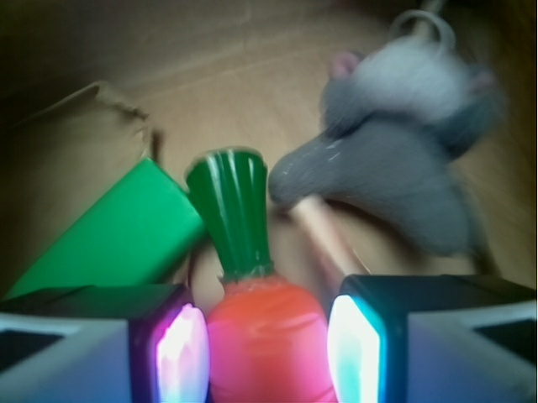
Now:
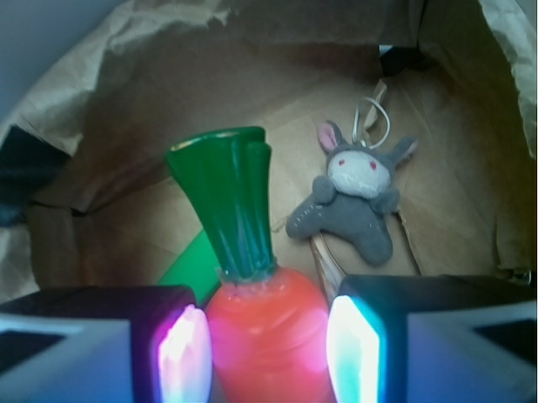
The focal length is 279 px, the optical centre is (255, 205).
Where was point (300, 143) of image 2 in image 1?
[300, 84]
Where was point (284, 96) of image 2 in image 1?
[280, 21]
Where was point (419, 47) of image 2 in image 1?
out of view
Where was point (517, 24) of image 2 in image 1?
out of view
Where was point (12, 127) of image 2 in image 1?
out of view
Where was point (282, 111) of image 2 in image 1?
[276, 40]
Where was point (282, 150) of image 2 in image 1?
[272, 90]
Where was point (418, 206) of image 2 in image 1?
[480, 189]
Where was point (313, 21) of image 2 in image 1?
out of view
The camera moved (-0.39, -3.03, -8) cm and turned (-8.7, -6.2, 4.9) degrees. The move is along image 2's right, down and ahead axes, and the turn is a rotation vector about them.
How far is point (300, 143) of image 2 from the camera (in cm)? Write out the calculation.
Same point in image 1: (300, 84)
Lens distortion: small
With the camera's turn undone = (300, 84) rotated by (8.7, 6.2, -4.9) degrees = (323, 21)
Parallax in y = 21 - 143 = -122 px
Pixels from centre = 21 - 205 = -184 px
Depth = (focal length * move down - pixels from centre * move ahead) / parallax = (279 * (-3.03) - (-184) * (-8)) / (-122) = (-845.37 - 1472) / (-122) = -2317.37 / (-122) = 19.0 cm
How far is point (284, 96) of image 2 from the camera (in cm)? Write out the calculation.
Same point in image 1: (280, 21)
Lens distortion: too large to triangulate
Estimated depth ~ 18.9 cm
